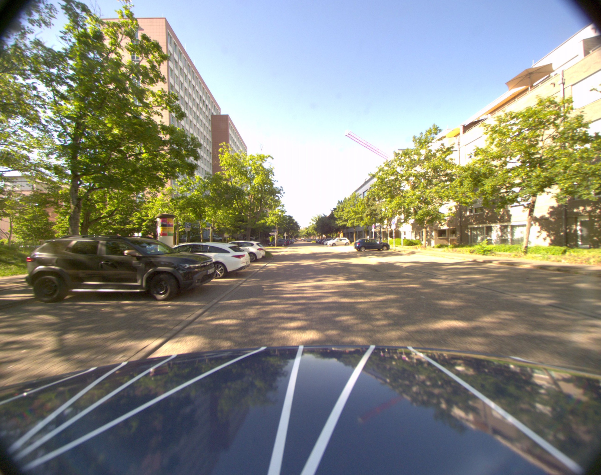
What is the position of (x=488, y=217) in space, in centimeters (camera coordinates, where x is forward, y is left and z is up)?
(1987, -1762, 209)

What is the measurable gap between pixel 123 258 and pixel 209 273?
202 cm

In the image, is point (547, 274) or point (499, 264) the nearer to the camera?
point (547, 274)

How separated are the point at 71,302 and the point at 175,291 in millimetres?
2969

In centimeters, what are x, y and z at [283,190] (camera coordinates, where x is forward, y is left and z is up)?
(1679, 145, 392)

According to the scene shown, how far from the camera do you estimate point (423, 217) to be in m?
19.5

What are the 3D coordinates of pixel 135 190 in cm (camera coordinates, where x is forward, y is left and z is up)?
(976, 769, 225)

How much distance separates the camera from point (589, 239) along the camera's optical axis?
511 inches

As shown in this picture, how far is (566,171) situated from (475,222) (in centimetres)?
1327

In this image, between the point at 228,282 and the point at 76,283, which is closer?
the point at 76,283

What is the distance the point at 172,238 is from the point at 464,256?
24229mm

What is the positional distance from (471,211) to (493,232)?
3.63 metres

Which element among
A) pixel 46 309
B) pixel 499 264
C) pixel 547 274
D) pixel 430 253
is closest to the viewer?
pixel 46 309

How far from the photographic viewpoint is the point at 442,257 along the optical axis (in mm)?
14608

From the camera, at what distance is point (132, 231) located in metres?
39.4

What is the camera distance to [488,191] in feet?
37.8

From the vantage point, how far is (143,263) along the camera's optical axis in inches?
205

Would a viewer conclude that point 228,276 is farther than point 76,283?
Yes

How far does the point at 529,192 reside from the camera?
34.0 ft

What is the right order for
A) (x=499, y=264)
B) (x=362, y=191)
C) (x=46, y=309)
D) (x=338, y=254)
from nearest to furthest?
(x=46, y=309) < (x=499, y=264) < (x=338, y=254) < (x=362, y=191)

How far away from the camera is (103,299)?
16.7 feet

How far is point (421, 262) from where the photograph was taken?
13.1 m

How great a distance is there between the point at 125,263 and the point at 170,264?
1053 millimetres
